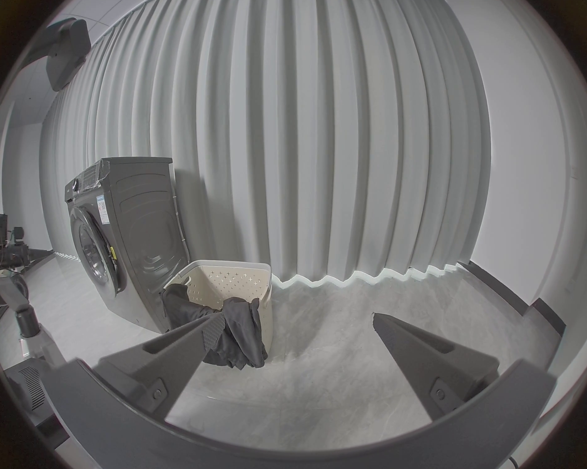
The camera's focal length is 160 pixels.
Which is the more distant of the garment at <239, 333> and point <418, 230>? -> point <418, 230>
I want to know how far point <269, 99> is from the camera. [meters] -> about 0.713 meters
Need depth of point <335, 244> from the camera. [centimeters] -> about 100.8 centimeters
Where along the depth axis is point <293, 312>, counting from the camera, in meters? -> about 0.837 meters
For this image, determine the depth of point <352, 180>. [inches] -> about 32.8 inches
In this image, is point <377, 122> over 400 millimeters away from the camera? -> yep
